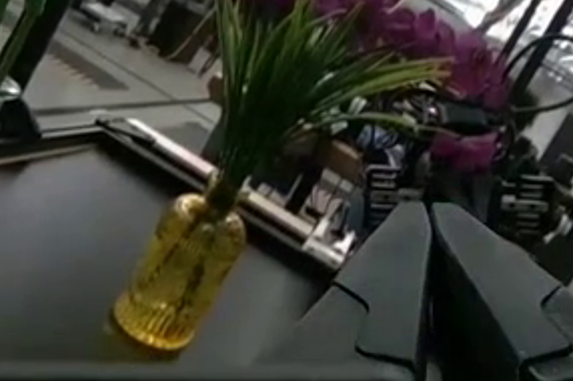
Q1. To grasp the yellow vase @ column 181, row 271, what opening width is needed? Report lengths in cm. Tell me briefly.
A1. I'd put it at 5.9 centimeters.

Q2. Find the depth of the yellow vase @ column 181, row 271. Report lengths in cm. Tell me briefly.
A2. Depth: 44.7 centimeters.

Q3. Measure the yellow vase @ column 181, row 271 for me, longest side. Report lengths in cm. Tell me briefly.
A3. Approximately 10.7 centimeters.

